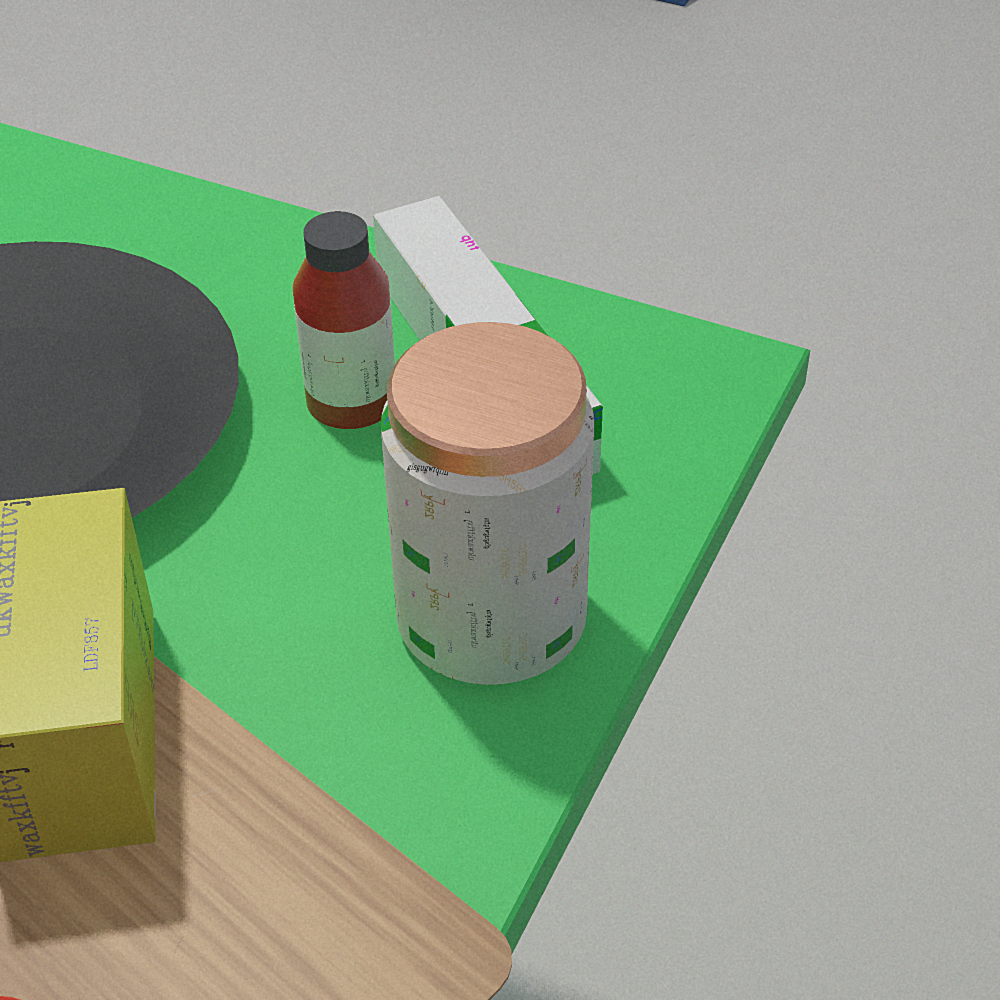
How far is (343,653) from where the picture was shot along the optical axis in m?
0.764

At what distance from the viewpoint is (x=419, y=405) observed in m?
0.668

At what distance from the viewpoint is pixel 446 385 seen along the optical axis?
67.6 cm

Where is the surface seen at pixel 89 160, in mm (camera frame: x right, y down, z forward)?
(-245, -203, 1032)

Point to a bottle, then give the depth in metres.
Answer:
[343,323], 0.817 metres

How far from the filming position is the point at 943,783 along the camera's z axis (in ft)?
4.883

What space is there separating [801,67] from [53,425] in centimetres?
164.7

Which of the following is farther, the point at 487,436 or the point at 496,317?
the point at 496,317

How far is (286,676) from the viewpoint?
2.479ft

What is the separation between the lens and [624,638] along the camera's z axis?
2.522 ft

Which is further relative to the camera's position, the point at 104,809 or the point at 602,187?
the point at 602,187

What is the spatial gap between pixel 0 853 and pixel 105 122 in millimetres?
1682

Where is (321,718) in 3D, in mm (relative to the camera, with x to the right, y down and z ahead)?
(-76, 93, 739)

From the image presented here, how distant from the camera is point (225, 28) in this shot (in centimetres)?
237.4

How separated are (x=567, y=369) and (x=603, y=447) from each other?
0.176 metres

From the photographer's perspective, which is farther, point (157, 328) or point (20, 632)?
point (157, 328)

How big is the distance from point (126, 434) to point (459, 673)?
229mm

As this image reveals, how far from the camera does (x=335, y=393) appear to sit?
849mm
